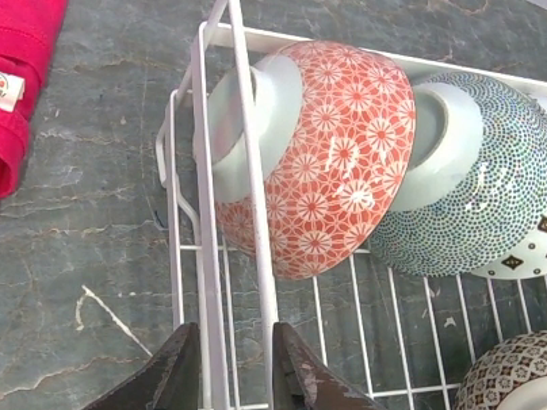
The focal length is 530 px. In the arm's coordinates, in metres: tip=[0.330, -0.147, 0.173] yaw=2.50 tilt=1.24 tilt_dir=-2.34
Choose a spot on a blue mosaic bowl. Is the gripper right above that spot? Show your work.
Blue mosaic bowl: at (465, 230)
Spot straight below the gripper: (134, 392)
Gap right in the picture ≈ 0.134 m
Gap up in the picture ≈ 0.069 m
Picture right, in the arm's axes = (cos(yaw), sin(yaw)) = (cos(2.50), sin(2.50)) = (-0.801, 0.598)
Picture up, in the arm's axes = (-sin(yaw), cos(yaw)) = (-0.598, -0.801)
Move = gap right · picture right + gap up · picture up = 0.134 · (-0.801, 0.598) + 0.069 · (-0.598, -0.801) = (-0.149, 0.025) m
New position = tip + move = (0.330, -0.147) + (-0.149, 0.025) = (0.181, -0.122) m
Length of the move = √((-0.149)² + 0.025²) = 0.151 m
Lined up (within 0.02 m)? 0.151 ≥ 0.02, so no
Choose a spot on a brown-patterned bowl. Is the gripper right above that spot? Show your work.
Brown-patterned bowl: at (546, 383)
Spot straight below the gripper: (134, 392)
Gap right in the picture ≈ 0.178 m
Gap up in the picture ≈ -0.002 m
Picture right, in the arm's axes = (cos(yaw), sin(yaw)) = (cos(2.50), sin(2.50)) = (-0.801, 0.598)
Picture up, in the arm's axes = (-sin(yaw), cos(yaw)) = (-0.598, -0.801)
Move = gap right · picture right + gap up · picture up = 0.178 · (-0.801, 0.598) + (-0.002) · (-0.598, -0.801) = (-0.141, 0.108) m
New position = tip + move = (0.330, -0.147) + (-0.141, 0.108) = (0.189, -0.039) m
Length of the move = √((-0.141)² + 0.108²) = 0.178 m
Lined up (within 0.02 m)? 0.178 ≥ 0.02, so no
